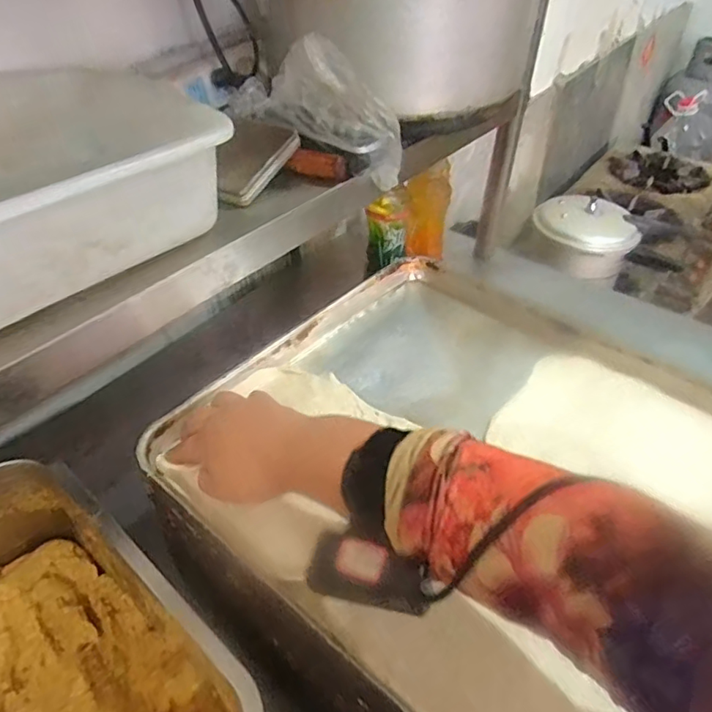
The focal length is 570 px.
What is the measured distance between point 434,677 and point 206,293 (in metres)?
0.349

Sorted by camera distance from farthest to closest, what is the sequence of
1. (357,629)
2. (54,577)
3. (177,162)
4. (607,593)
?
(54,577)
(177,162)
(357,629)
(607,593)

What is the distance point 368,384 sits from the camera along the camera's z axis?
551 millimetres

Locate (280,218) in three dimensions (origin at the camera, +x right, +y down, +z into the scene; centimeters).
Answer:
(-7.3, -13.2, 54.7)

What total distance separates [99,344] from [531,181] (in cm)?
178.6

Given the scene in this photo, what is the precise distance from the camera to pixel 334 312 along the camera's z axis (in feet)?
1.952

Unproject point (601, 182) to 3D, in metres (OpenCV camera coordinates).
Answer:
(0.919, -0.649, 2.129)

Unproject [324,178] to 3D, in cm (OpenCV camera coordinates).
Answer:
(-3.2, -17.9, 57.3)

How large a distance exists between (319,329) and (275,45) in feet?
1.267

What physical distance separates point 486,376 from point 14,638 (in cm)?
48.1

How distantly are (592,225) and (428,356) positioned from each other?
3.924ft

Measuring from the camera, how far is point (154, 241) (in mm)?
461

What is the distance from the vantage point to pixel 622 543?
0.843ft

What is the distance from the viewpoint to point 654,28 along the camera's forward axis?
7.481 ft

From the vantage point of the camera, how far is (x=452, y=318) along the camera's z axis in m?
0.630

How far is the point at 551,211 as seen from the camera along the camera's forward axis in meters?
1.581

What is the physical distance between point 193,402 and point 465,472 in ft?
0.896

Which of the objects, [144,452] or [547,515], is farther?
[144,452]

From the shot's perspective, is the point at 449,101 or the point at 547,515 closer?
the point at 547,515

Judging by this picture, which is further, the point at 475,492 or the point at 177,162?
the point at 177,162

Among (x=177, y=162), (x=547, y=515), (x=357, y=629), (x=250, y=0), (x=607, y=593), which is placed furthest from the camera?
(x=250, y=0)

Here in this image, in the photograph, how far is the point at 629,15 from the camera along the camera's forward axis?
1.942m

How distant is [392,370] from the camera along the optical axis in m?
0.564
